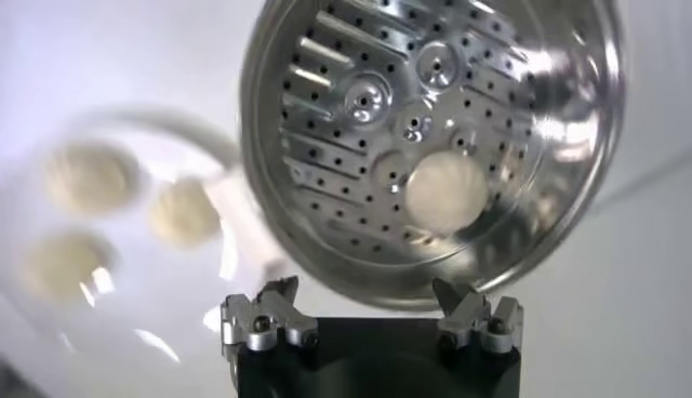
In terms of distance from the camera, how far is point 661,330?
1.970 ft

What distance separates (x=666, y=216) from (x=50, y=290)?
34.50 inches

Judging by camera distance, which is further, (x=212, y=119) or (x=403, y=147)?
(x=212, y=119)

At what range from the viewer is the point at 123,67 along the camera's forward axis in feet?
1.31

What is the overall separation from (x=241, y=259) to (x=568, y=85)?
0.42 m

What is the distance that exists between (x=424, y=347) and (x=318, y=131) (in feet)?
0.73

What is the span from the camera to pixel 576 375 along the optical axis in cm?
58.4

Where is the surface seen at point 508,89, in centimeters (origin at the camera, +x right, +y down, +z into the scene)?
(15.7, -11.0, 34.8)

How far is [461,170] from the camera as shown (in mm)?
346

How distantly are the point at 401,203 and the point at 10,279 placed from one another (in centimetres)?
46.9

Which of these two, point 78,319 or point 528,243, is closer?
point 528,243

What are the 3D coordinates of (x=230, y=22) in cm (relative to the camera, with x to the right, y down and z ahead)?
(-13.9, -20.8, 41.1)

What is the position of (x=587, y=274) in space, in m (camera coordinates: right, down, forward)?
(0.364, 0.113, 0.538)

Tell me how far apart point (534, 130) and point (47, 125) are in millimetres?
531

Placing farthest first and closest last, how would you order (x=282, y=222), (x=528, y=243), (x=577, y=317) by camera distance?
(x=577, y=317)
(x=528, y=243)
(x=282, y=222)

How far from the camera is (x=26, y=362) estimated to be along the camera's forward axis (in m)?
0.45

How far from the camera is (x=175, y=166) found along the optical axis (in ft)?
1.42

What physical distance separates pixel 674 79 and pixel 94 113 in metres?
0.83

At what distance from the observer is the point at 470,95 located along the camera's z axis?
0.34 meters

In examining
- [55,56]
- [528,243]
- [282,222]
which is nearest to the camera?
[282,222]

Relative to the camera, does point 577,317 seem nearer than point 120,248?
No

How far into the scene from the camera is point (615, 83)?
11.25 inches

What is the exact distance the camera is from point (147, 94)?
0.41 m
